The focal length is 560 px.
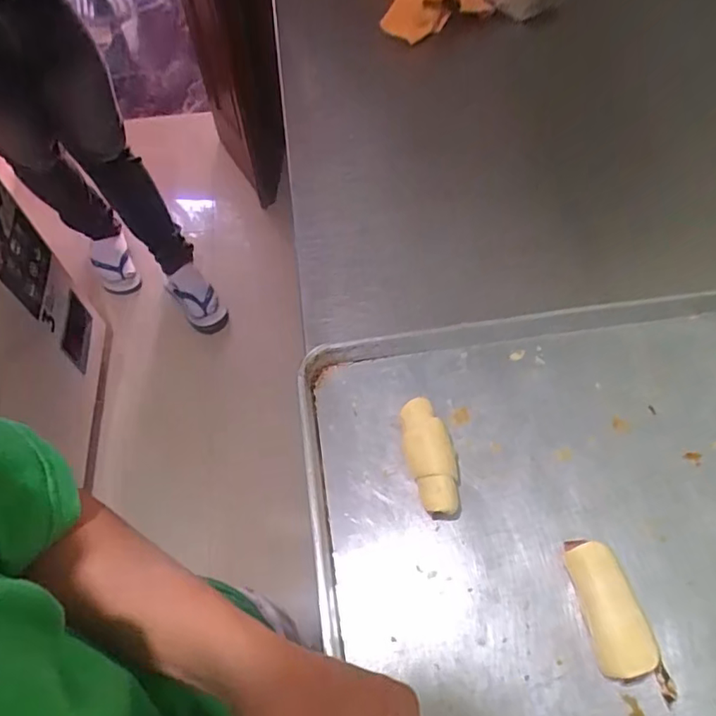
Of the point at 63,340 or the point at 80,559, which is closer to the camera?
the point at 80,559

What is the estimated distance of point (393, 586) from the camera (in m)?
0.473

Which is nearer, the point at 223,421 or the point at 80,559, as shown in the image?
the point at 80,559

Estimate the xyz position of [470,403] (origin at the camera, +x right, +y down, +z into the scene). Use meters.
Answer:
(0.110, 0.045, 0.552)

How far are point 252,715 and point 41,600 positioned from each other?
118 millimetres

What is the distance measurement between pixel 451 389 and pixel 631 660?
26.4 centimetres

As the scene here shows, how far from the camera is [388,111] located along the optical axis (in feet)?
3.192

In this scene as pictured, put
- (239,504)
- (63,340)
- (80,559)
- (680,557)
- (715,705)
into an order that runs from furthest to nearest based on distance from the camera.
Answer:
(239,504)
(63,340)
(680,557)
(715,705)
(80,559)

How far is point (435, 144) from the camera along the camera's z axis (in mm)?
1081

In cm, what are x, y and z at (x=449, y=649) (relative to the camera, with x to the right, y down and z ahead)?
(7.3, 23.2, 44.9)

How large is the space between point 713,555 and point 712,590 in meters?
0.029

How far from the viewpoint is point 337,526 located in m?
0.496

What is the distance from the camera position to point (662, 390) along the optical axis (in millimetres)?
551

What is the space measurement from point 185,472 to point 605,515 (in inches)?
68.63

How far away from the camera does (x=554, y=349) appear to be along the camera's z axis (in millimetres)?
582

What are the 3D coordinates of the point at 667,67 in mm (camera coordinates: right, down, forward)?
(310, -291, 564)

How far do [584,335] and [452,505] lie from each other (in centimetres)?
24.0

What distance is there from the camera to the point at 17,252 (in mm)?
1266

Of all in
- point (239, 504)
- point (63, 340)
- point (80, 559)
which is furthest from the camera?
point (239, 504)

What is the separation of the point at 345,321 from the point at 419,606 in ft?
0.994

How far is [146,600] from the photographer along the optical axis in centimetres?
32.1

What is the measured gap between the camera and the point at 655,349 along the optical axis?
57.2 centimetres

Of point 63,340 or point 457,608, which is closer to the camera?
point 457,608
